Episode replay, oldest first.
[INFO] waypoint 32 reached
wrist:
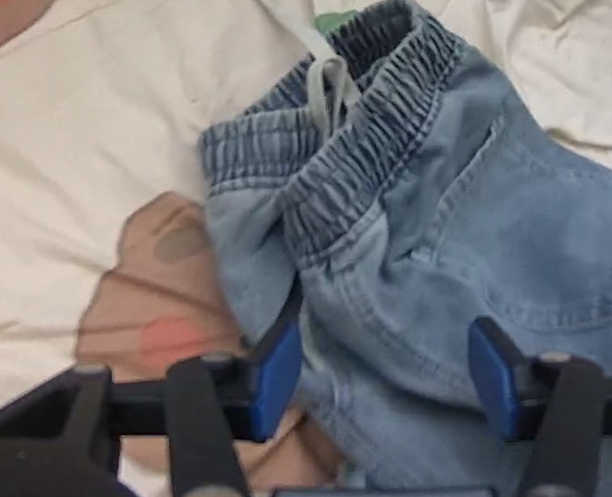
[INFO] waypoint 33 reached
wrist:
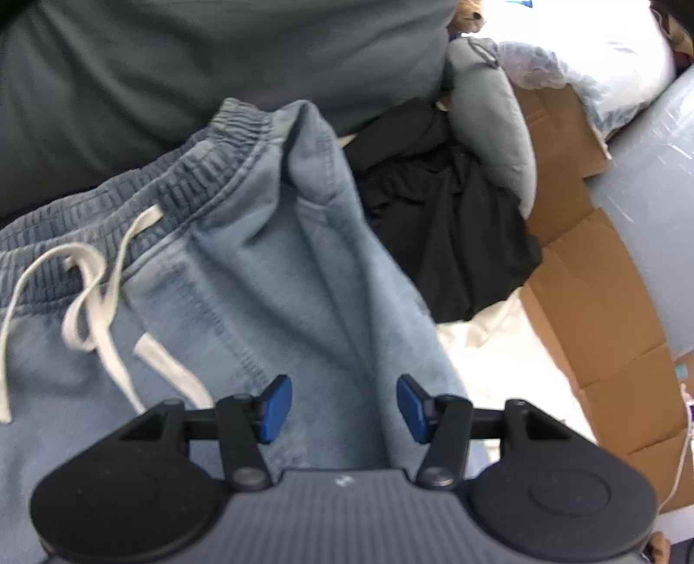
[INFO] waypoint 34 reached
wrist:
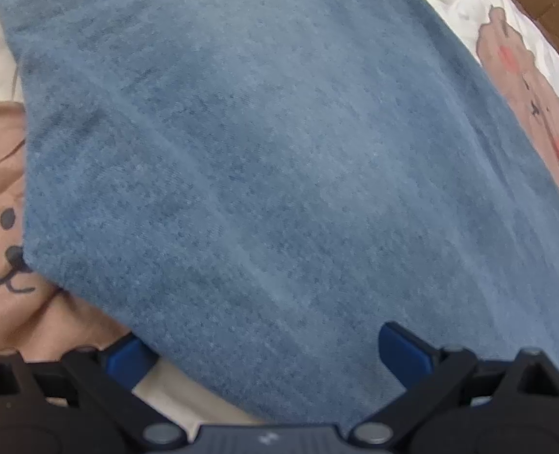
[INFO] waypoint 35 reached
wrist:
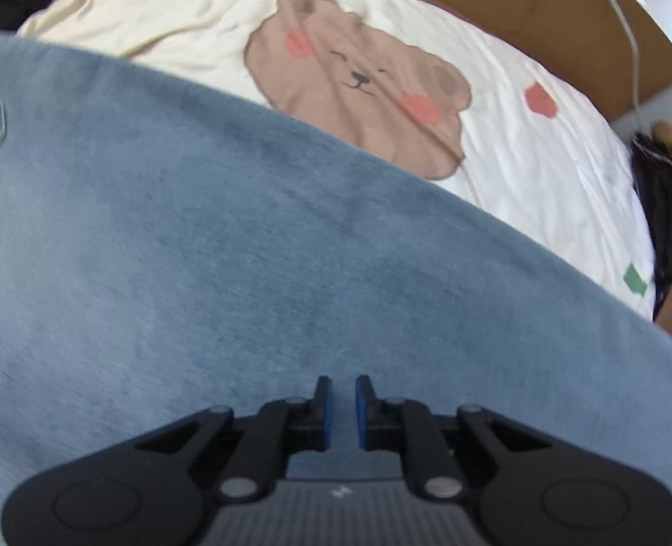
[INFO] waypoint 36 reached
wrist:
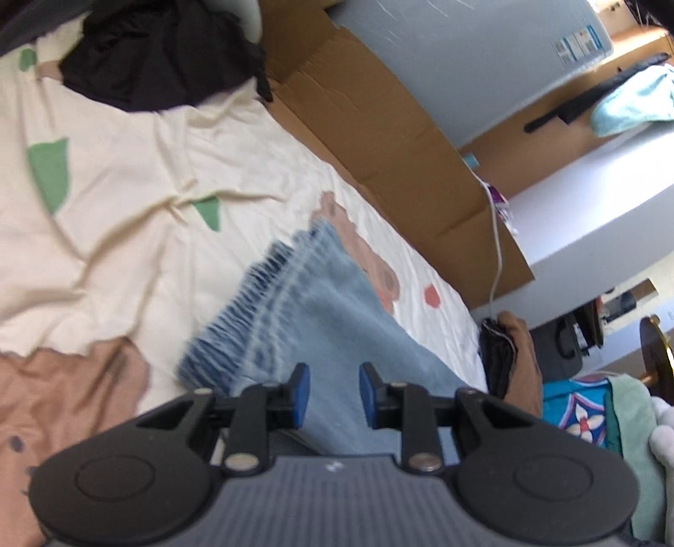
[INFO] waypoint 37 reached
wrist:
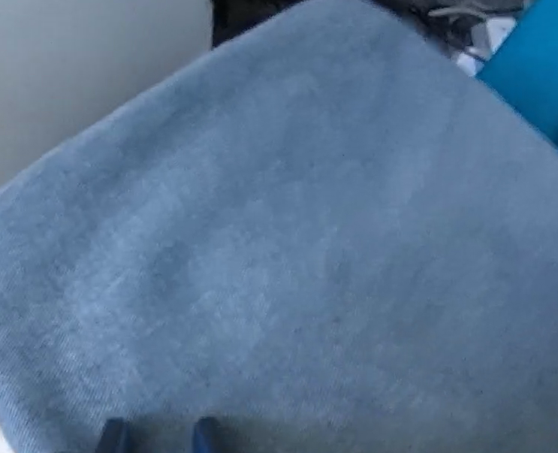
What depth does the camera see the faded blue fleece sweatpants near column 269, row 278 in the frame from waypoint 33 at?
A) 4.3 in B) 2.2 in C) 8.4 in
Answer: C
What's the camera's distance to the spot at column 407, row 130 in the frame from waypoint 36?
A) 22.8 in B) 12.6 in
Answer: A
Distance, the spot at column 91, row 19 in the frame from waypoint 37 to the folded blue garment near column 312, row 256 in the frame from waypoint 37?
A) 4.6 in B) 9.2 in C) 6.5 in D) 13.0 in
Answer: C
